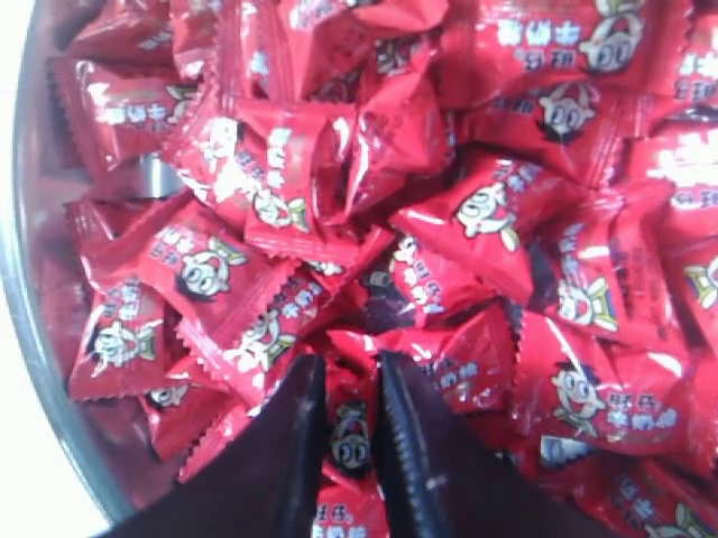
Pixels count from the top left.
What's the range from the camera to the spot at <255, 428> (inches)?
around 3.3 inches
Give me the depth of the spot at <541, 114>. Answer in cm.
around 11.2 centimetres
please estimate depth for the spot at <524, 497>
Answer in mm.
around 67 millimetres
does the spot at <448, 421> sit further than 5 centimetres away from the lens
yes
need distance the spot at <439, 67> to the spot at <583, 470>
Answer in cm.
around 9.3 centimetres
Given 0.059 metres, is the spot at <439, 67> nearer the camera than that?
no
